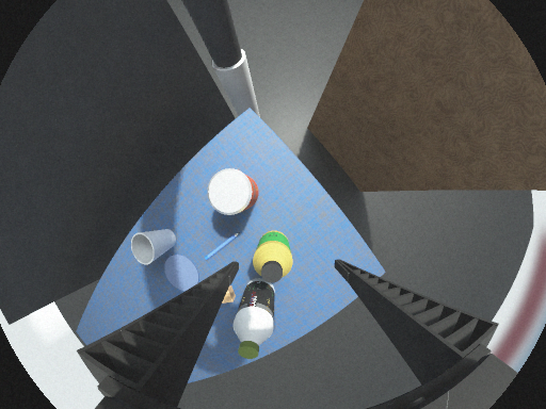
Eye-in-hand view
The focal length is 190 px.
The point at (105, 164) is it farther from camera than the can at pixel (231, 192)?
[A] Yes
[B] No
A
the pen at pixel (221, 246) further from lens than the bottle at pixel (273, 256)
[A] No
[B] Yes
B
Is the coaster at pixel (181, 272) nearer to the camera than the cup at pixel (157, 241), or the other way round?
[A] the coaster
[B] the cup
B
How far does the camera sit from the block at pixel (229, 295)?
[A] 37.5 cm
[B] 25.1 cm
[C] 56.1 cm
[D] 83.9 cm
A
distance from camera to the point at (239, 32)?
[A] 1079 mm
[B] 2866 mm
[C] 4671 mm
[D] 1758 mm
A
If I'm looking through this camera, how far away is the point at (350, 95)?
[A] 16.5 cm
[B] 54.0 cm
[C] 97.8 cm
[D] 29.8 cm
B
